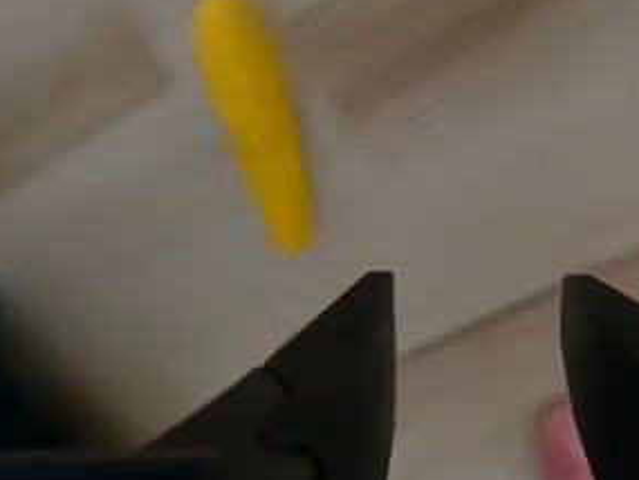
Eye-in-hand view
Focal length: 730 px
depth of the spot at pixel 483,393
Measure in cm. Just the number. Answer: 20.9
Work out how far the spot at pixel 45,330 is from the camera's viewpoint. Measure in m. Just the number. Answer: 0.219
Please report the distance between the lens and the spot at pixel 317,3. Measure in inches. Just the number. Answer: 6.5
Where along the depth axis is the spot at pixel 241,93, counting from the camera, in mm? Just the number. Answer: 173
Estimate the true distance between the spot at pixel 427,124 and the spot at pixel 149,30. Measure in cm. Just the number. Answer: 7.0
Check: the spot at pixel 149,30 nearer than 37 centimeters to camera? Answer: yes
